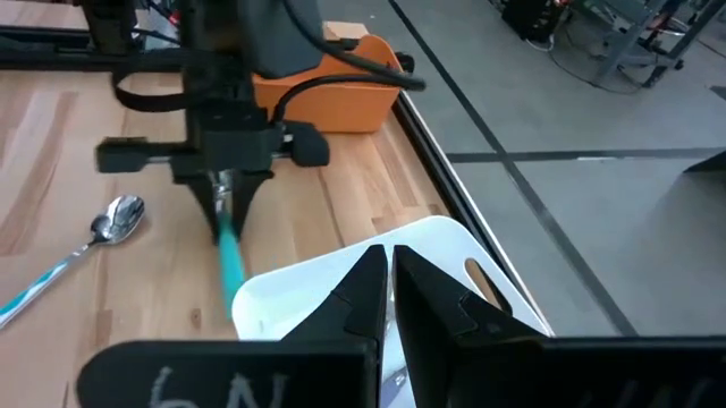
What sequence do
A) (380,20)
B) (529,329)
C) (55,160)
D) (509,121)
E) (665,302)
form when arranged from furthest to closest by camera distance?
(380,20), (509,121), (665,302), (55,160), (529,329)

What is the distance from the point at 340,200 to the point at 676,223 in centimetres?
218.4

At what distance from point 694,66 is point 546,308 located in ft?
11.571

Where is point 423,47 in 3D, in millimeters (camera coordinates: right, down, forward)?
(446, -1097, 2618)

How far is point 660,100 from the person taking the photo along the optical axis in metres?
2.794

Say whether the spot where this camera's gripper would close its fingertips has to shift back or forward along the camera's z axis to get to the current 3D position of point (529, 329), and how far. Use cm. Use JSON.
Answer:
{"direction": "back", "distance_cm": 4.7}

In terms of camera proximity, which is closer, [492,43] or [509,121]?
[509,121]

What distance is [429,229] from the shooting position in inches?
12.42

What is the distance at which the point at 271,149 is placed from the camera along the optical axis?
26.7cm

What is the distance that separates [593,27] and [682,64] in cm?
90.9

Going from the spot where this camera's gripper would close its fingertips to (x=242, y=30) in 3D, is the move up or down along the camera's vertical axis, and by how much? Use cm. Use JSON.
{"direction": "up", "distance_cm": 12.2}

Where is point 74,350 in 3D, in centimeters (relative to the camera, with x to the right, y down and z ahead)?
(-21.0, 11.0, 26.6)

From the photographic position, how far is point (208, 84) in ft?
0.913

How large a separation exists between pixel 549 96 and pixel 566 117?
0.218 meters

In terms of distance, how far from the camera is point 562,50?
10.099 ft

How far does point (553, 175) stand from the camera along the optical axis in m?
1.917

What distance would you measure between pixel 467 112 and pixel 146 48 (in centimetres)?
191.2

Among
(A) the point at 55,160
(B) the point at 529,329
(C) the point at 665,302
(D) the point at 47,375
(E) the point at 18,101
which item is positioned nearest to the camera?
(B) the point at 529,329

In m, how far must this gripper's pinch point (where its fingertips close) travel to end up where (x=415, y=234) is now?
0.207

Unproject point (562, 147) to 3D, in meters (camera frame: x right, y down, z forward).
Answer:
(1.155, -0.305, 2.105)

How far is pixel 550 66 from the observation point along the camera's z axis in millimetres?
2827

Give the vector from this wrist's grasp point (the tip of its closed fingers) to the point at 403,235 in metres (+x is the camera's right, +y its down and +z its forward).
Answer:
(0.024, 0.010, 0.196)

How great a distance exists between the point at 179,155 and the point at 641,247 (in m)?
2.025

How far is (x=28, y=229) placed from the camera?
0.319 metres

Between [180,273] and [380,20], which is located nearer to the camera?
[180,273]

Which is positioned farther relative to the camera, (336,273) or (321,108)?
(321,108)

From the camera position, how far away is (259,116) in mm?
272
